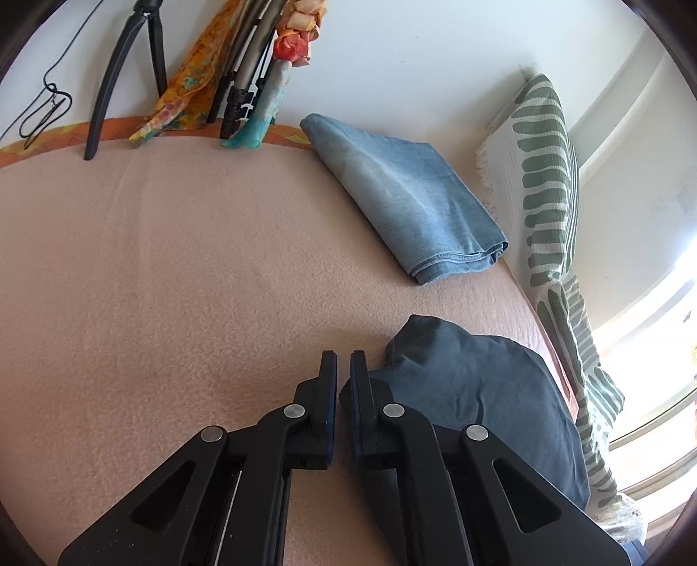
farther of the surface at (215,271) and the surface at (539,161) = the surface at (539,161)
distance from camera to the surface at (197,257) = 0.17 metres
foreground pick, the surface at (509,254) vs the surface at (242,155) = the surface at (242,155)
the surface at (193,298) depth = 0.15 metres
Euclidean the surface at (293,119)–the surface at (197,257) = 0.30 metres
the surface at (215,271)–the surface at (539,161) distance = 0.64 metres
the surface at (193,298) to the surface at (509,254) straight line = 0.59 metres
